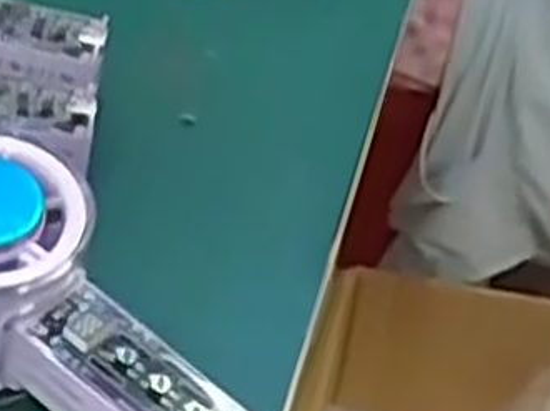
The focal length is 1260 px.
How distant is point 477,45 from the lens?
87.5 centimetres

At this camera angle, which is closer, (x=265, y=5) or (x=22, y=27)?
(x=22, y=27)

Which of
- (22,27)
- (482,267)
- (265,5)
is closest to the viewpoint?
(22,27)

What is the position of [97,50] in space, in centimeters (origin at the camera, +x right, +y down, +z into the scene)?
(-6.1, -5.3, 42.9)

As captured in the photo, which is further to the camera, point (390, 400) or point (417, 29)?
point (390, 400)

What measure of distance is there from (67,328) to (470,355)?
707 mm

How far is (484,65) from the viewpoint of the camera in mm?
880

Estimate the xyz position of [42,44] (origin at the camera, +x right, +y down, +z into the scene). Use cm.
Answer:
(-8.0, -5.6, 42.9)

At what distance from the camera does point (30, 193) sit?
0.33 meters

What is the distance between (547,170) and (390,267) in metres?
0.13

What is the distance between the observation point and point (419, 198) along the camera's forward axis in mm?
954

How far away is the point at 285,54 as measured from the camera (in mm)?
771

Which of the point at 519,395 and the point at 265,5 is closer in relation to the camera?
the point at 265,5

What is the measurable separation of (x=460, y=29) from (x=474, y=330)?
9.62 inches

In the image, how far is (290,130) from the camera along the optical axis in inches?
31.94

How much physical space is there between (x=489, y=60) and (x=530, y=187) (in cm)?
10.2

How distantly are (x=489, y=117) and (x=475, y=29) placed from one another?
0.07 m

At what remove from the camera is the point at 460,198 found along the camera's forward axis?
93.9cm

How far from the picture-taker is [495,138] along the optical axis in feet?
2.97

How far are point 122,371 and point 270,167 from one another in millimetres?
518

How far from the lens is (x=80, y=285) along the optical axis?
1.104 ft

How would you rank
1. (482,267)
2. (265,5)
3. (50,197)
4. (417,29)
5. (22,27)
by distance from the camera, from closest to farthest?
(50,197)
(22,27)
(265,5)
(417,29)
(482,267)

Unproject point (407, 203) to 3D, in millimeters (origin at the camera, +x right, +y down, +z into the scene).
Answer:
(99, -1, 963)
